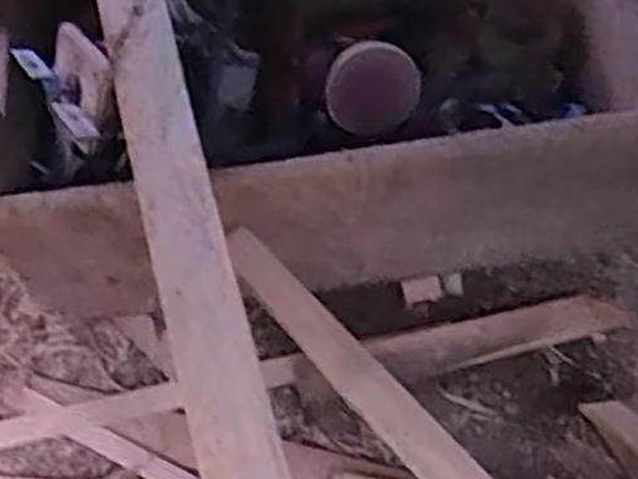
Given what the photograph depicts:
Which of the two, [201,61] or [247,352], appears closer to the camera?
[247,352]

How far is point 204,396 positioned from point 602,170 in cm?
36.9

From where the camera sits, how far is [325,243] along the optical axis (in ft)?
2.369

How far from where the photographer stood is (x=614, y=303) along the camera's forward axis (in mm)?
837

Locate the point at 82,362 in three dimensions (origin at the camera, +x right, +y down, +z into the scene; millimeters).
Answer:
(-240, 124, 835)

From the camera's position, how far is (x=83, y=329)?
0.846 m

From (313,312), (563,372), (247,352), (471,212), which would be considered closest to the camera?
(247,352)

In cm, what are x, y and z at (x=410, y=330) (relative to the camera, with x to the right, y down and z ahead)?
(9.0, 8.9, 82.0)

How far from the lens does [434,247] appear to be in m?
0.770

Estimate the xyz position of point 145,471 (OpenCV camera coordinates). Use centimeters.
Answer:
(-16.1, 21.6, 76.7)

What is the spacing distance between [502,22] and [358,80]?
0.168 metres

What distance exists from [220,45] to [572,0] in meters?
0.321

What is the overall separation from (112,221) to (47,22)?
1.219 ft

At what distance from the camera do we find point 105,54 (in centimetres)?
67.5

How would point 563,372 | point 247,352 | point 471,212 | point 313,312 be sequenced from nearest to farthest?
point 247,352, point 313,312, point 471,212, point 563,372

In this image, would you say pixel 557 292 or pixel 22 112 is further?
pixel 557 292

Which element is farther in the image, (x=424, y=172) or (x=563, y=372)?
(x=563, y=372)

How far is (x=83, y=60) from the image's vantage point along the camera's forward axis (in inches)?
26.20

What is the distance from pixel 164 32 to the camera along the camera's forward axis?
0.684 m

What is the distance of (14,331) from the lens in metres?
0.853

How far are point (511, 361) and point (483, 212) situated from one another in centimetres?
16.5

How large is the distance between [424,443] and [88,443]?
35.2 cm

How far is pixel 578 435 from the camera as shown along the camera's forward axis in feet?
2.516
